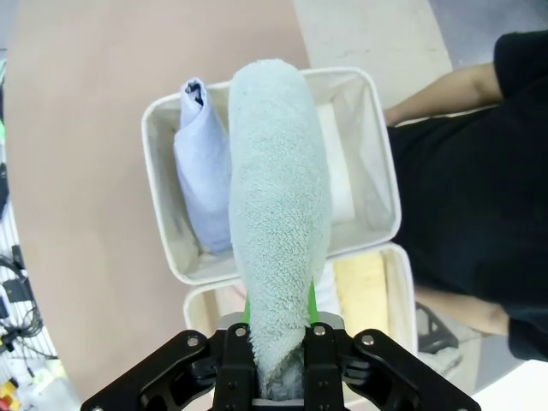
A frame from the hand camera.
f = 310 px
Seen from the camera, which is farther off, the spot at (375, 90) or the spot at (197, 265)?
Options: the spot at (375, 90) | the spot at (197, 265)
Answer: the spot at (197, 265)
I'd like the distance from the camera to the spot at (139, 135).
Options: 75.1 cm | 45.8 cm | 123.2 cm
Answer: 45.8 cm
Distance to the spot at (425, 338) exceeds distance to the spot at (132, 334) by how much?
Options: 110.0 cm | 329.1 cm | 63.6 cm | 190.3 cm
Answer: 63.6 cm
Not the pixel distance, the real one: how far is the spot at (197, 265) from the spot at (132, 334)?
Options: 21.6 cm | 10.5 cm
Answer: 21.6 cm
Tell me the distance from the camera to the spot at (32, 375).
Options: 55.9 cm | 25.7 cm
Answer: 55.9 cm
